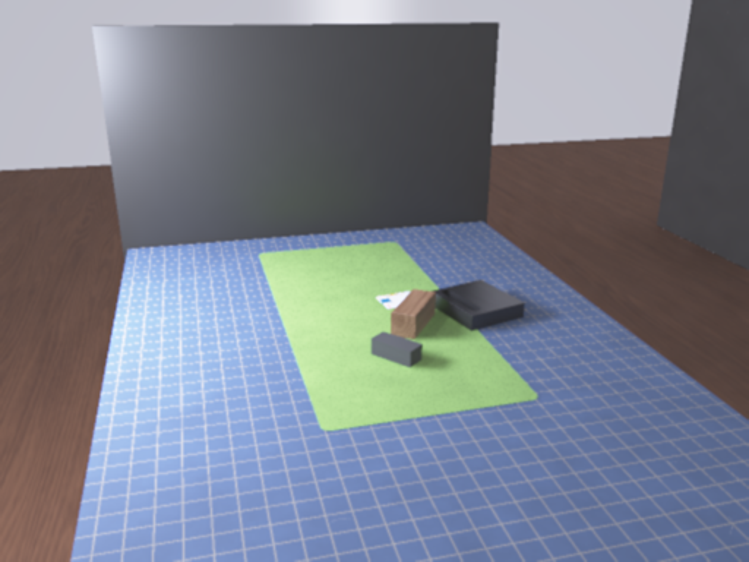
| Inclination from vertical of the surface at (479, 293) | 90° |
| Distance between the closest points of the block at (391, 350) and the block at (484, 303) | 13 cm |
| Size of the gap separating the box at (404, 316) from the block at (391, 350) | 4 cm |
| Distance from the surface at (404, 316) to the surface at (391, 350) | 8 cm |
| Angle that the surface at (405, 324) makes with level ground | 90° |
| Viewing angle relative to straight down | 68° |
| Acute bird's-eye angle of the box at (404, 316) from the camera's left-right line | 68° |
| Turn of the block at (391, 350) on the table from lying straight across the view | 37° |
